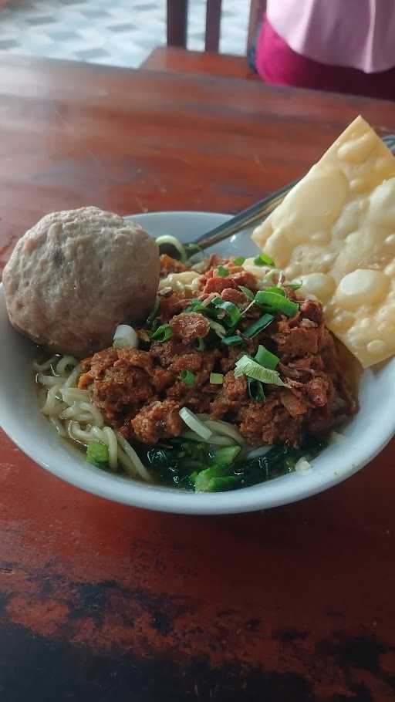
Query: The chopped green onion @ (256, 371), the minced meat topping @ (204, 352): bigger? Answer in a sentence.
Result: The bigger one is the minced meat topping.
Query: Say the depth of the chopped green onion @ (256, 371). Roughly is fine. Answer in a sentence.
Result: It's 366 mm away.
